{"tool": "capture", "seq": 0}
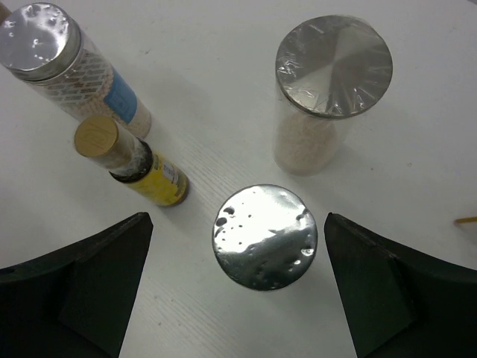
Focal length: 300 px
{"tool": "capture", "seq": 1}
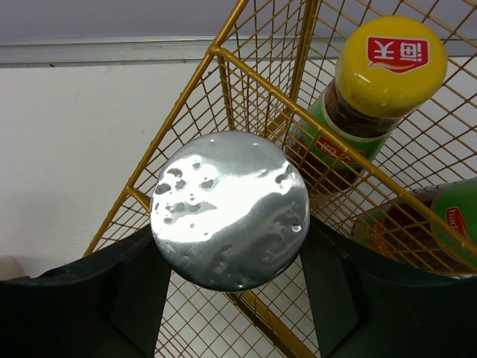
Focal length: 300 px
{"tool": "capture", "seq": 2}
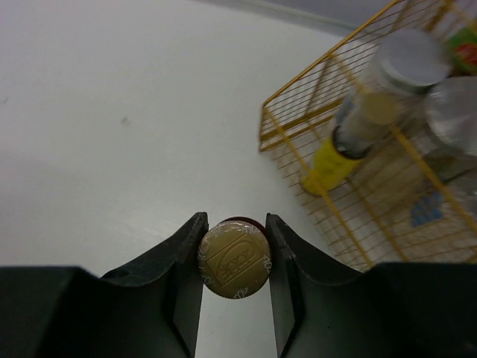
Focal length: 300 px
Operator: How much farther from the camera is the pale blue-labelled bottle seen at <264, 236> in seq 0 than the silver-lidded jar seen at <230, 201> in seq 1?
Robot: 2.1 inches.
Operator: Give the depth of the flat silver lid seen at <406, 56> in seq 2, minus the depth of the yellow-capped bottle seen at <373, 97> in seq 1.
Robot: 5.4 inches.
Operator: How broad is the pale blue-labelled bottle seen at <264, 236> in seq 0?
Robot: About 2.2 inches.
